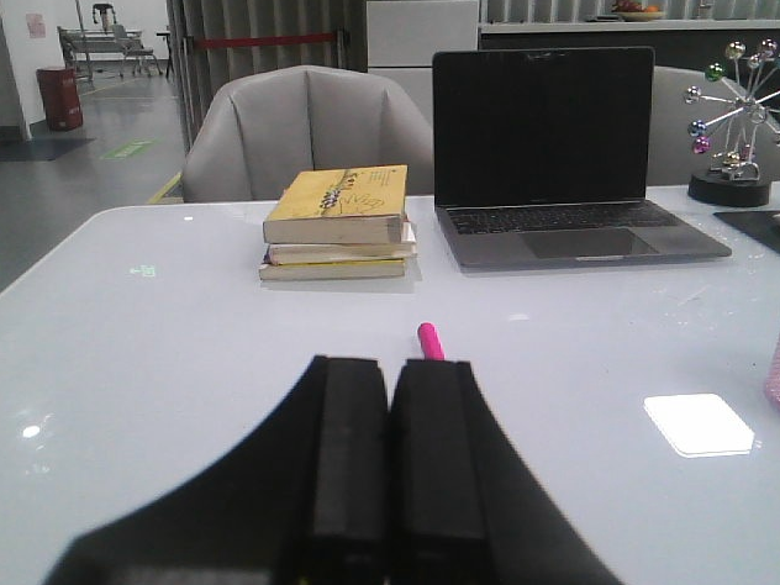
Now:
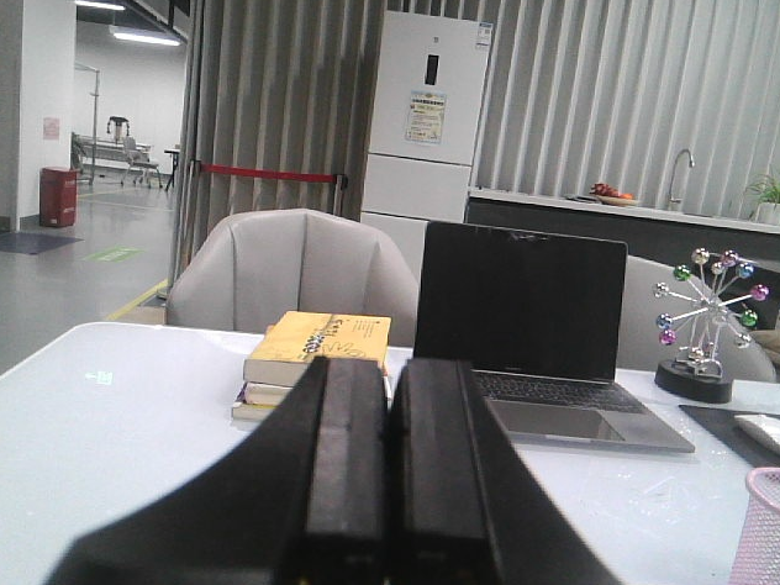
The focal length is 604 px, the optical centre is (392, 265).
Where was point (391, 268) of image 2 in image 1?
[402, 114]
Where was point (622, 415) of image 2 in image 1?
[655, 229]
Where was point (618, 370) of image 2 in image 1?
[649, 187]
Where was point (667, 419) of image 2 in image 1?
[702, 228]
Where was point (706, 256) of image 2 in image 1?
[741, 49]
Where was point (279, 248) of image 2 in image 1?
[284, 112]
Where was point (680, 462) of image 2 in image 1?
[717, 267]
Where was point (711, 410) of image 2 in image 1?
[748, 213]
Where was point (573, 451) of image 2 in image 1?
[605, 269]
